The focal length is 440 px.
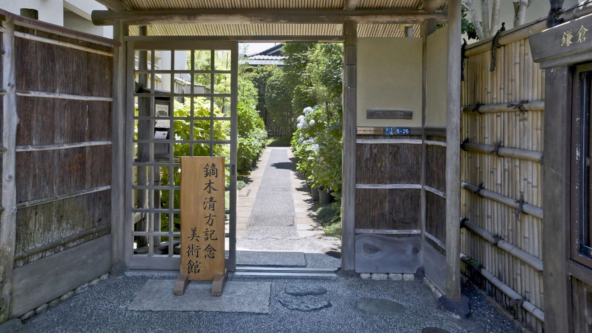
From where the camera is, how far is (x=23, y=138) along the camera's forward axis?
3.77 m

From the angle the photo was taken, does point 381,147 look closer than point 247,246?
Yes

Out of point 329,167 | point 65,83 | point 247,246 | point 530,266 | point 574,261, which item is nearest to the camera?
point 574,261

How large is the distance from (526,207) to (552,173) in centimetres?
78

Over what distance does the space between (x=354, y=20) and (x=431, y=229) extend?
2.45 m

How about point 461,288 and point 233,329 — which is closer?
point 233,329

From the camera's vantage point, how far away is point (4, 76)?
355 cm

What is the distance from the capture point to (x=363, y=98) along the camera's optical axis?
4.91m

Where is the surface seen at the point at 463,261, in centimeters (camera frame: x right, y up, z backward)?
(179, -101, -464)

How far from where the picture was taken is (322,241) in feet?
22.1

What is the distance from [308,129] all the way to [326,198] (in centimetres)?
188

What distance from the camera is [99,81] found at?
467cm

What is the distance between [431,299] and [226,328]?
2.05 meters

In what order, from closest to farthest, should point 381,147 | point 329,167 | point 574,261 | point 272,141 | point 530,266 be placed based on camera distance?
point 574,261, point 530,266, point 381,147, point 329,167, point 272,141

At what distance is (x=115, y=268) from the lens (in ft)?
16.1

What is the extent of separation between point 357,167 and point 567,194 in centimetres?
248

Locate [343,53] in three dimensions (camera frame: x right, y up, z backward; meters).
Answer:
(0.54, 1.27, -4.93)

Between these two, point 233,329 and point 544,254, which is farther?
point 233,329

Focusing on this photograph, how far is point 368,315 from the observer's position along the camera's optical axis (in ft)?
13.1

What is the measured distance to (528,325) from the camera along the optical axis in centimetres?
351

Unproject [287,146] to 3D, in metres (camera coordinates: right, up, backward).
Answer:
(-0.53, 1.25, -27.39)

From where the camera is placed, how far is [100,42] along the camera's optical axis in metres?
4.61

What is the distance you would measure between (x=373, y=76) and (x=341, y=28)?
963 mm
